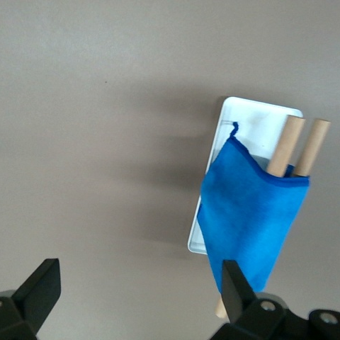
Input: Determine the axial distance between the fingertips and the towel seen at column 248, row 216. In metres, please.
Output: 0.131
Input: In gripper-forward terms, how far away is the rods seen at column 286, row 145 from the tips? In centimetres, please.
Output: 13.3
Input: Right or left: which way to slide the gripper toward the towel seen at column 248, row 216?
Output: right
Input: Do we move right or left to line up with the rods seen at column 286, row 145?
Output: right
